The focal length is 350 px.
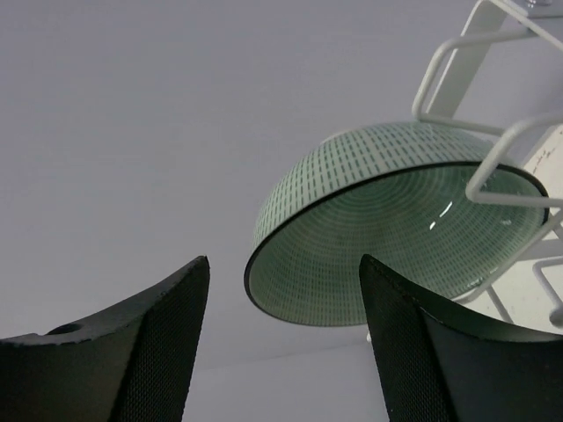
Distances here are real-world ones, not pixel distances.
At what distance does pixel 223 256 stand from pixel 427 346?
0.401 meters

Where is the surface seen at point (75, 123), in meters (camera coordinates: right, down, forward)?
(-0.174, -0.076, 0.279)

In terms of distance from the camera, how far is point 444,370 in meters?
0.070

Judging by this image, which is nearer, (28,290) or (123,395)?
(123,395)

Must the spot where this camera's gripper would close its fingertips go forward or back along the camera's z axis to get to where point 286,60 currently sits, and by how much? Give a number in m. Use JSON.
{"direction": "forward", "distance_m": 0.110}

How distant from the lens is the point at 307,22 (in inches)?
9.45

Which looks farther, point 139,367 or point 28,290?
point 28,290

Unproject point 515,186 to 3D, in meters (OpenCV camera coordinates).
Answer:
(0.069, -0.009, 0.104)

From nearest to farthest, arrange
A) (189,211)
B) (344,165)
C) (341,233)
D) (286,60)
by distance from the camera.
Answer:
1. (344,165)
2. (341,233)
3. (286,60)
4. (189,211)

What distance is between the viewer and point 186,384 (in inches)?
4.45

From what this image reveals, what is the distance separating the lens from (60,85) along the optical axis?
0.828 ft

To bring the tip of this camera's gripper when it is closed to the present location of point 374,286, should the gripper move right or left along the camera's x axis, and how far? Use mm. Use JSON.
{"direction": "right", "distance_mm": 33}

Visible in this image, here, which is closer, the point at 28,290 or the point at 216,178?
the point at 216,178

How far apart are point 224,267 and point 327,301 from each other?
0.338 meters

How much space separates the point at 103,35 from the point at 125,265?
0.300 metres

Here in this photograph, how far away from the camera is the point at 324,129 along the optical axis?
319 mm

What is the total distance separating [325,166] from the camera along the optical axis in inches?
4.27

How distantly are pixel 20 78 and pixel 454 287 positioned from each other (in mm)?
310

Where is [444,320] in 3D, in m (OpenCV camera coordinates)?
(0.035, 0.024, 0.078)

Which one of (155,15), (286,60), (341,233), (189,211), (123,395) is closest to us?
(123,395)

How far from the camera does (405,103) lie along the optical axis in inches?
12.30

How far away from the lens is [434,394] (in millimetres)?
75

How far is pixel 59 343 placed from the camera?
2.11 inches

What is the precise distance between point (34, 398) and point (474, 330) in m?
0.077

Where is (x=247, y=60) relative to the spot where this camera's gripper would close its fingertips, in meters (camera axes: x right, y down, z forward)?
(-0.029, -0.133, 0.105)

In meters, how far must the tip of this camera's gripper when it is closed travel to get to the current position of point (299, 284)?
0.017

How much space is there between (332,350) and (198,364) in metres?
0.334
